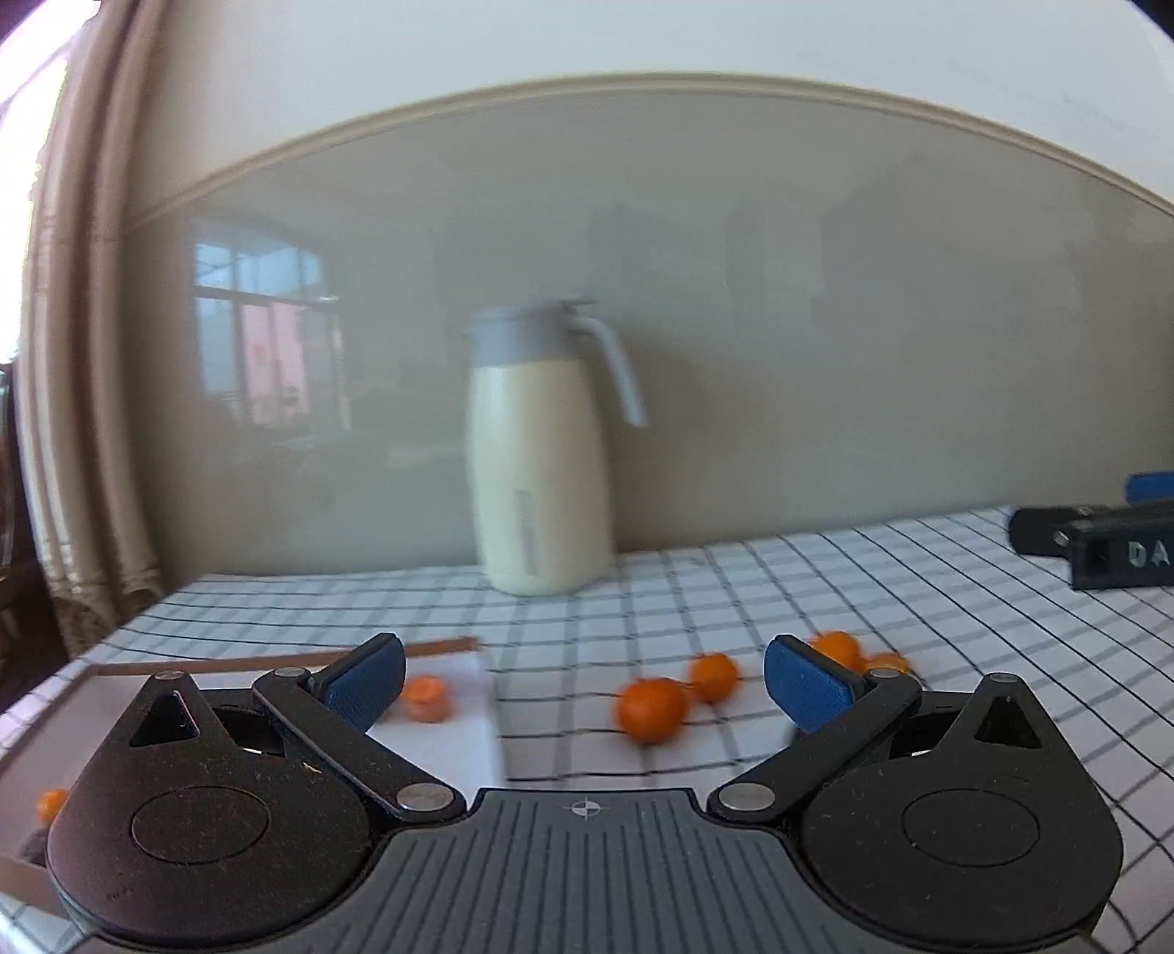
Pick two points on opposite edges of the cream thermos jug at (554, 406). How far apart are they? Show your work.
Real size ≈ 27.0 cm
Endpoints: (553, 303), (557, 594)
Size in the image = sqrt((557 - 553)^2 + (594 - 303)^2) = 291 px
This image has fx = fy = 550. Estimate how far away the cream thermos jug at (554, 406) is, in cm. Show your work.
Depth = focal length * real size / size in the image = 550 * 27.0 / 291 = 51.0 cm
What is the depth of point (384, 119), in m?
0.52
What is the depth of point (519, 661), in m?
0.41
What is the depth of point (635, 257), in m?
0.56
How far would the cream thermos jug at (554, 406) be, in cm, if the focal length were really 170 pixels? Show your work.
Depth = focal length * real size / size in the image = 170 * 27.0 / 291 = 15.8 cm
